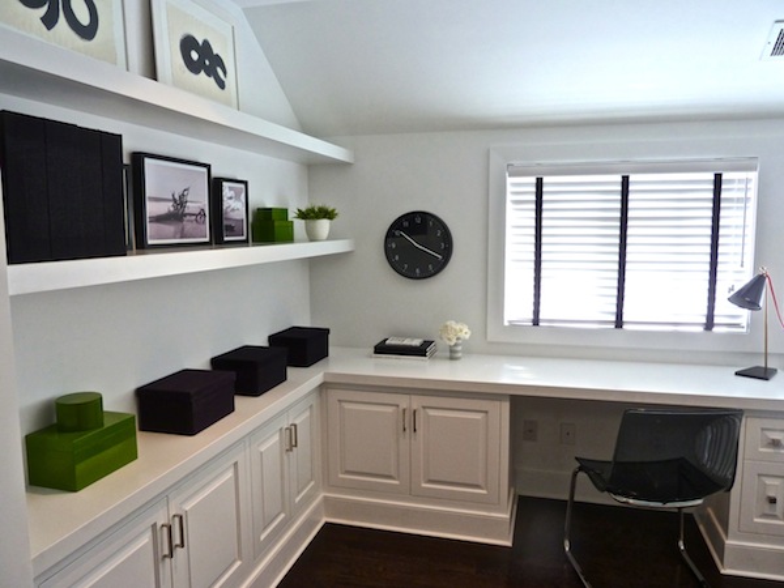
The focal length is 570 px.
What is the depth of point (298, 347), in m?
2.80
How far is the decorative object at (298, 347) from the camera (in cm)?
287.1
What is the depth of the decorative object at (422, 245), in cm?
298.7
